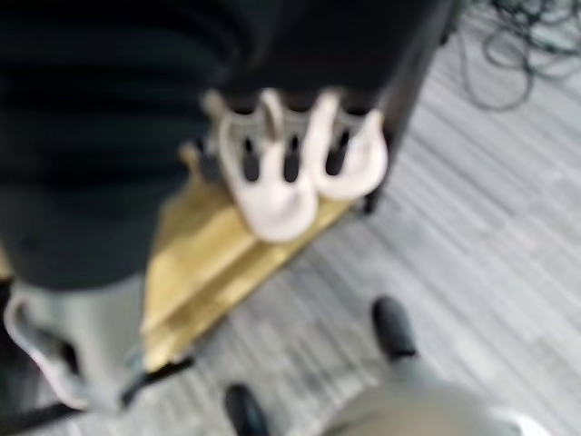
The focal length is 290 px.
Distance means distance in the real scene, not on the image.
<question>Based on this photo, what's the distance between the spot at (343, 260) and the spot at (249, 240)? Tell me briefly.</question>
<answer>It comes to 306 mm.</answer>
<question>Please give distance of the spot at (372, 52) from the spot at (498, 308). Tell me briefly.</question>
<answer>Somewhere around 609 mm.</answer>
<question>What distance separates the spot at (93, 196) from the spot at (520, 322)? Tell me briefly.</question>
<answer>Roughly 662 mm.</answer>
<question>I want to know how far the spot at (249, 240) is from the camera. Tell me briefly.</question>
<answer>The spot at (249, 240) sits about 354 mm away.</answer>
